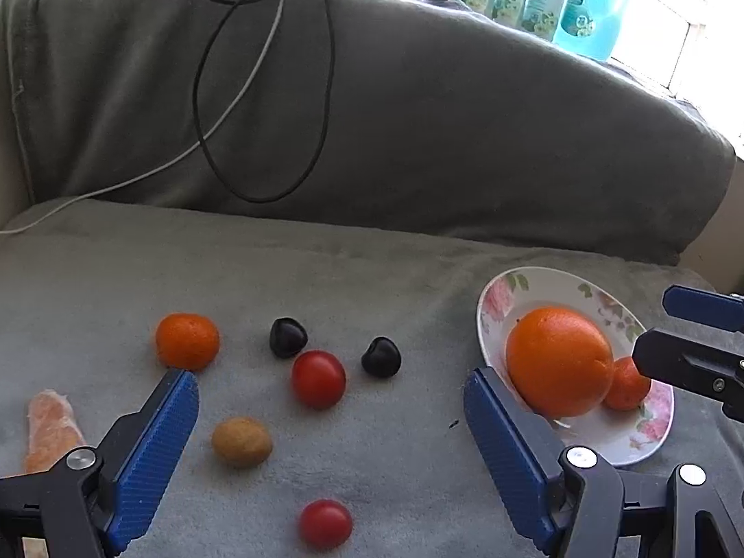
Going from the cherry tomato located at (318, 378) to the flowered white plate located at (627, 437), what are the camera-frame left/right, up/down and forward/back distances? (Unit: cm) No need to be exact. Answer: 20 right, 5 down and 1 back
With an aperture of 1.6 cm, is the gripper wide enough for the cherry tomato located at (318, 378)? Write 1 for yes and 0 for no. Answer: 0
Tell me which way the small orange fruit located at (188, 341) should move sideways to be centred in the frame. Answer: right
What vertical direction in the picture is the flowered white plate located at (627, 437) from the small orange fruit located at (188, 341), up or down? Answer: down
